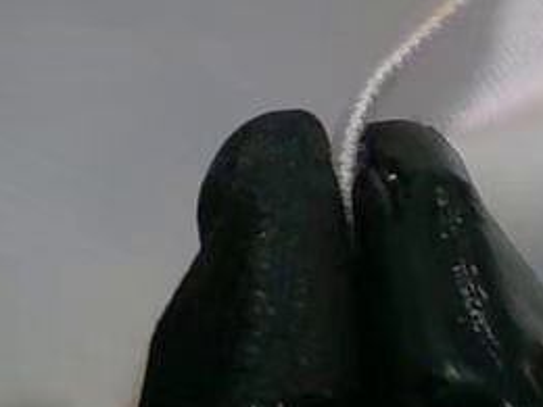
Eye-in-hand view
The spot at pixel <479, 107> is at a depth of 13 cm.
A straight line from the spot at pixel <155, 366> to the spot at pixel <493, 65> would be 9 cm long.
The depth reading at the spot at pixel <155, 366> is 7 cm.
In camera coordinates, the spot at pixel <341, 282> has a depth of 7 cm.
